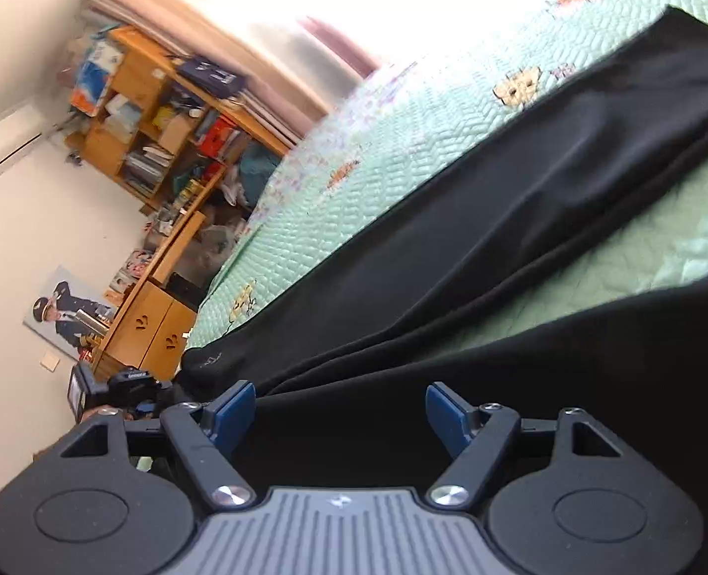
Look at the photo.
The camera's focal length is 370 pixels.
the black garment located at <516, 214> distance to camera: 22.7cm
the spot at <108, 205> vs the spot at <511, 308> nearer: The spot at <511, 308>
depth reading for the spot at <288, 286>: 54.2cm
